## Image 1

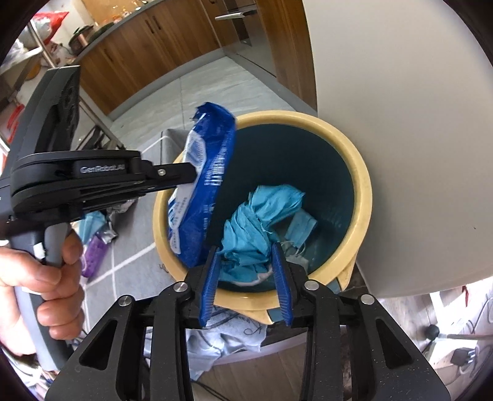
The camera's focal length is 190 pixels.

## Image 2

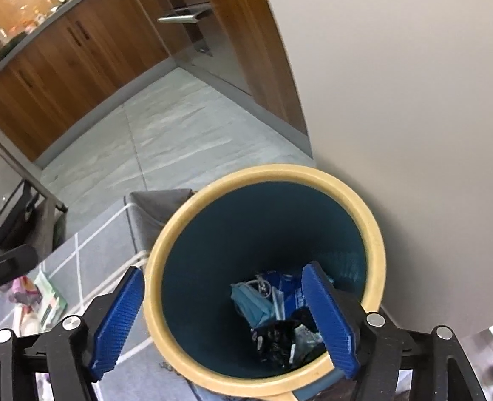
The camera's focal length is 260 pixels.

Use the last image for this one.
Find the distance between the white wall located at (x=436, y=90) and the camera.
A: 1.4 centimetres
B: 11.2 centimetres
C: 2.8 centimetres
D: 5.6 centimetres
B

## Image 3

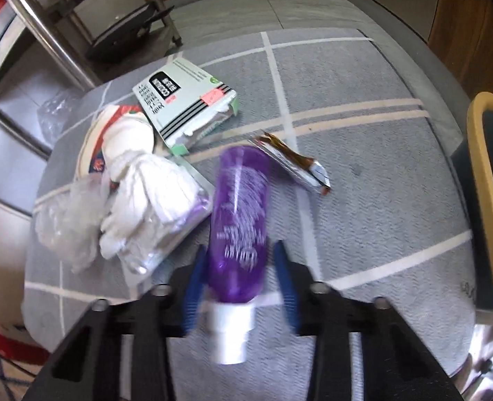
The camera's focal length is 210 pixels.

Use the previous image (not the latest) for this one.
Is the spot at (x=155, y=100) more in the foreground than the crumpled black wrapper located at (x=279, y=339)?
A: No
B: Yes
A

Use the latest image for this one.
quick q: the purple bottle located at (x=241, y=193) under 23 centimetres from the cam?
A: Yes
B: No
A

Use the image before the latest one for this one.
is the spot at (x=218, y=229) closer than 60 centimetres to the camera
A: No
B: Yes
B

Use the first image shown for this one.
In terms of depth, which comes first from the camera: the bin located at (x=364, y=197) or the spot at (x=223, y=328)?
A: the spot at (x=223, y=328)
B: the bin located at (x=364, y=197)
B

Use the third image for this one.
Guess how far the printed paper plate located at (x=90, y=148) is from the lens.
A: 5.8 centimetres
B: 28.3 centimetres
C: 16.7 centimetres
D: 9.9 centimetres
C

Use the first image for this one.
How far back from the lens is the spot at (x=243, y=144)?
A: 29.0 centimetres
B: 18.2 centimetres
A

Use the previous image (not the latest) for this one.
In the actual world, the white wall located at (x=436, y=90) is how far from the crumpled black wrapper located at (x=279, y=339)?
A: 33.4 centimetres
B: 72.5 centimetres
A

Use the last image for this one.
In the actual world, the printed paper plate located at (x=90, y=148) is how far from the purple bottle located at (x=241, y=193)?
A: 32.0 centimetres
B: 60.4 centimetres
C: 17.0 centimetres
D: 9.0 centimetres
C

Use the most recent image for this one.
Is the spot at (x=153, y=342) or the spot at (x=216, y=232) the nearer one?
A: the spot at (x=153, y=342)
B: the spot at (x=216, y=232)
A

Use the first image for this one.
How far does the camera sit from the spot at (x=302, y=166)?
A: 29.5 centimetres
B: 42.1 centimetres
A

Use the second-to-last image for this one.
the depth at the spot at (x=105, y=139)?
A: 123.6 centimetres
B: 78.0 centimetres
A

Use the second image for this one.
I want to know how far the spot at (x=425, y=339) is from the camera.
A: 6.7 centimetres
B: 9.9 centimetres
A

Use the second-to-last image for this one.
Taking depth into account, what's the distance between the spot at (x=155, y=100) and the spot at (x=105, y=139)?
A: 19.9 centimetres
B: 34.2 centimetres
B

